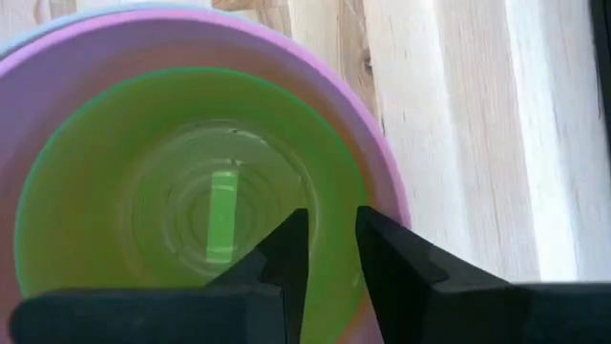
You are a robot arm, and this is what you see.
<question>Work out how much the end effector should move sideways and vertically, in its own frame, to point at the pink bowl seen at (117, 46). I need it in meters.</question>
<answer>Move 0.074 meters to the left and 0.059 meters up.</answer>
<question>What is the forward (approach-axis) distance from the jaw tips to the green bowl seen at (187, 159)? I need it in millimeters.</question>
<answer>About 44 millimeters along the axis.</answer>
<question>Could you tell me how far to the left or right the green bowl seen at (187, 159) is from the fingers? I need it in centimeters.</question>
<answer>Approximately 6.7 centimeters to the left.</answer>
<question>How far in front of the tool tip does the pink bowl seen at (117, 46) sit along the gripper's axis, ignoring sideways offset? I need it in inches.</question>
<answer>0.6 inches forward.</answer>
